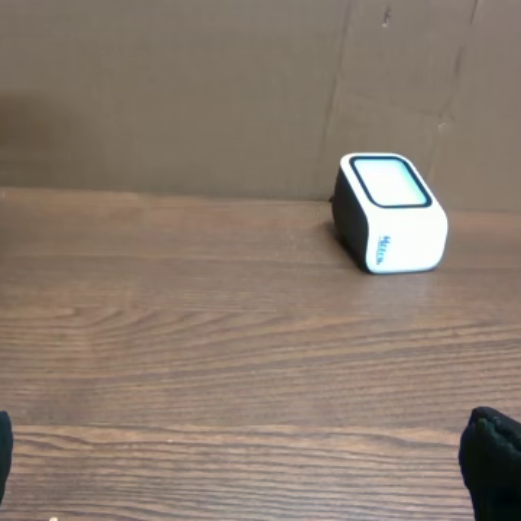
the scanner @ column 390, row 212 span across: 115 mm.
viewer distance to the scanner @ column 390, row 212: 461 mm.
